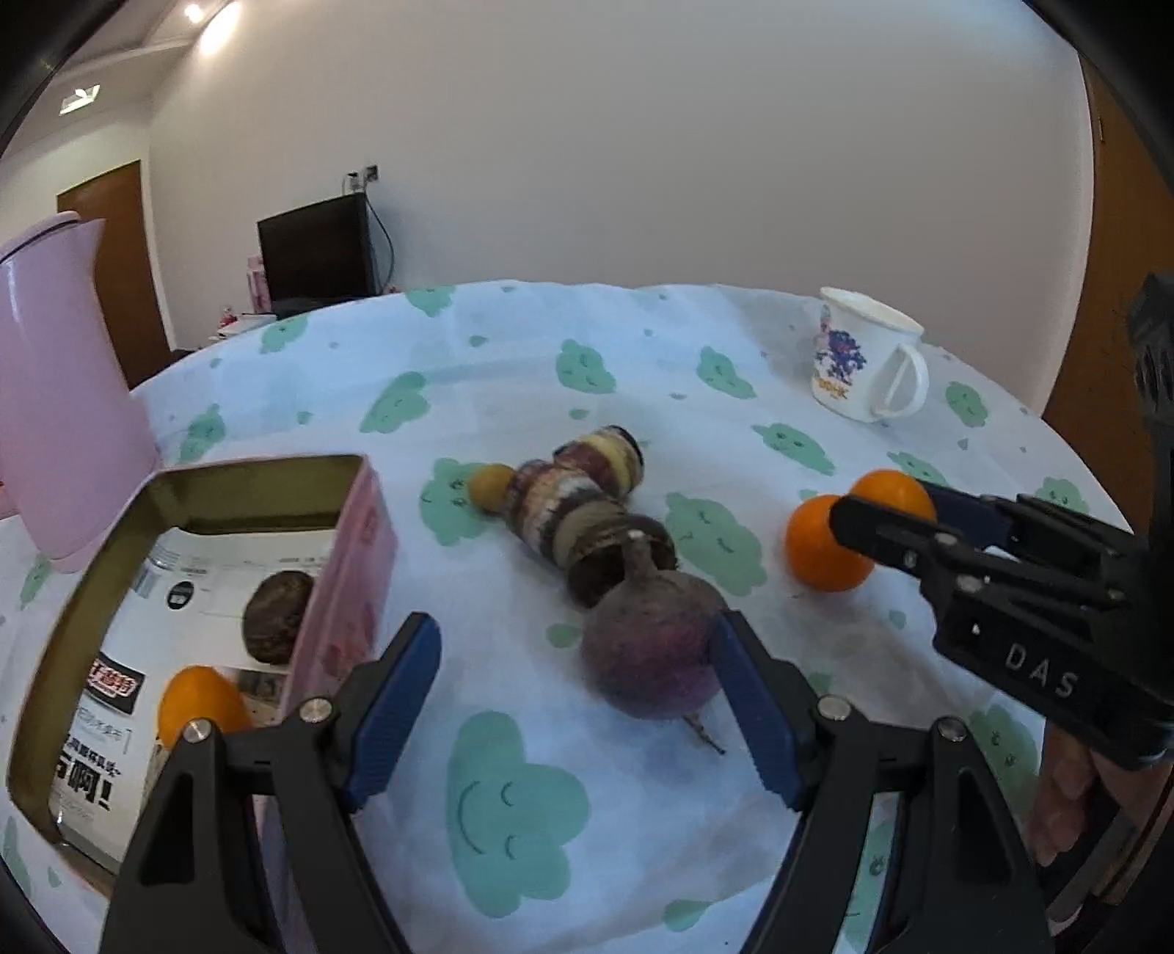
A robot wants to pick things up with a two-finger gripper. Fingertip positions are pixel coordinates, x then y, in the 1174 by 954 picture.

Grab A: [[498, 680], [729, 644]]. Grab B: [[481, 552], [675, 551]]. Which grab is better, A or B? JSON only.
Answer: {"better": "B", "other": "off_balance"}

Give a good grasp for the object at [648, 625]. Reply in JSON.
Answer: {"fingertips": [[479, 561], [687, 543]]}

